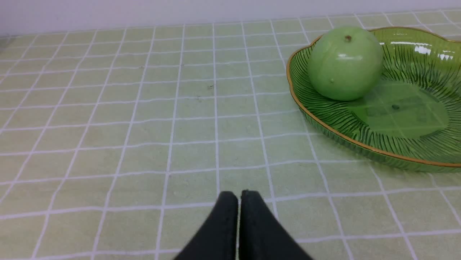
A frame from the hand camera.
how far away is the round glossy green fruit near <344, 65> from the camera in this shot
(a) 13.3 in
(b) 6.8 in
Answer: (a)
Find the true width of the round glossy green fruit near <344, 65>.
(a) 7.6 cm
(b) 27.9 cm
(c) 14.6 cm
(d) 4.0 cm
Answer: (a)
